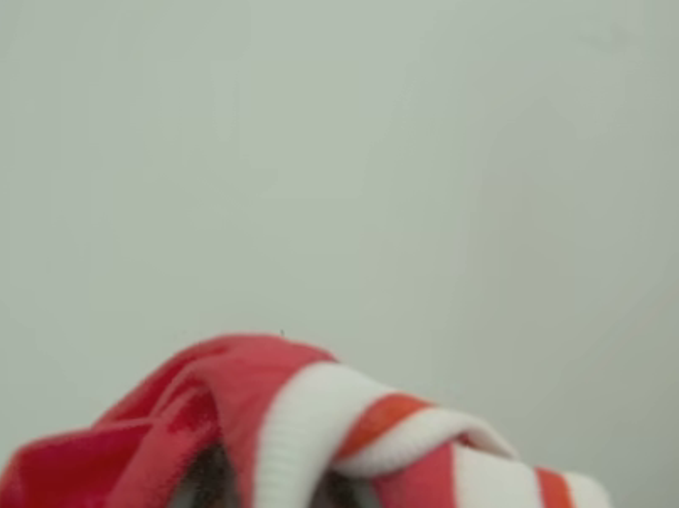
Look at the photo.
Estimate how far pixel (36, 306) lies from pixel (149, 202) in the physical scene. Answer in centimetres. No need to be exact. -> 12 centimetres
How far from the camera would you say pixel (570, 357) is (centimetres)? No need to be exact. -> 92 centimetres
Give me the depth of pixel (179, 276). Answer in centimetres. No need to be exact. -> 64 centimetres
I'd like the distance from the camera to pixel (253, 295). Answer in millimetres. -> 684 millimetres
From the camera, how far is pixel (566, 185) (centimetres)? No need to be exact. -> 89 centimetres
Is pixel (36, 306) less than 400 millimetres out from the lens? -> No
